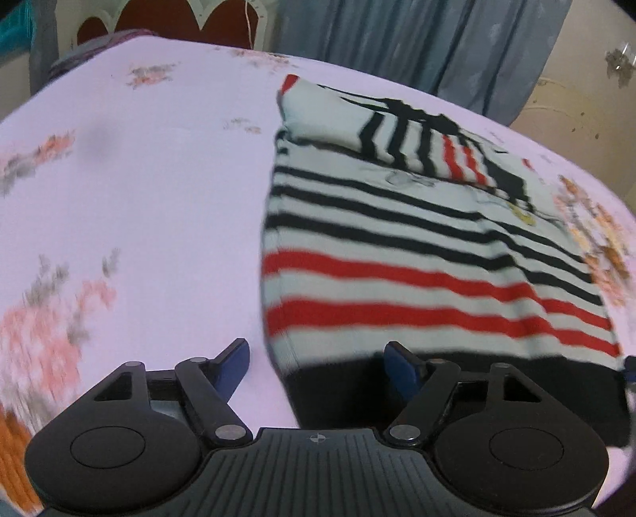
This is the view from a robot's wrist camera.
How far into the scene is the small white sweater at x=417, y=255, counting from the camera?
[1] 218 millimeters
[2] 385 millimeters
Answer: 1
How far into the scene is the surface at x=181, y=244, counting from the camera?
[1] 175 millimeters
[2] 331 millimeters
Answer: 1
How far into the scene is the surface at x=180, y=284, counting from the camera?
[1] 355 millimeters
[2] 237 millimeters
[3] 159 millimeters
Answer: 3
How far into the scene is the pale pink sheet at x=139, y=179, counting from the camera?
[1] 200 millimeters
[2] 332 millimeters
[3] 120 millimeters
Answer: 1
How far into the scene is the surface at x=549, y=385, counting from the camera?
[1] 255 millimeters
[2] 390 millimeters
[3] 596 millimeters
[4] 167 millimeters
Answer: 4
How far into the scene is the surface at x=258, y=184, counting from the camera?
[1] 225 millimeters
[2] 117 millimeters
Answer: 1
